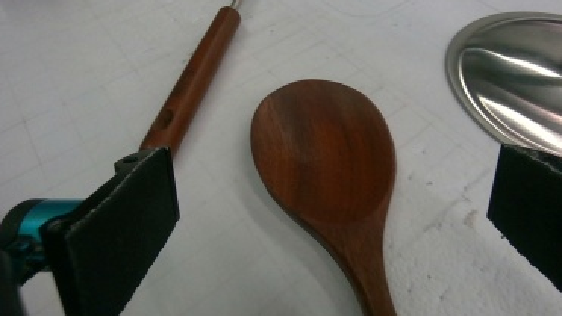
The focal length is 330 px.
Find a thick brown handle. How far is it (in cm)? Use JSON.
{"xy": [174, 117], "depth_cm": 17.6}
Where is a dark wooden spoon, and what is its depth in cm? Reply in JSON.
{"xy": [320, 135], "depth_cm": 17.4}
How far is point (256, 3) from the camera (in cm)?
26.3
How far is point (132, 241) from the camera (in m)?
0.071
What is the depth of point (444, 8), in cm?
25.2
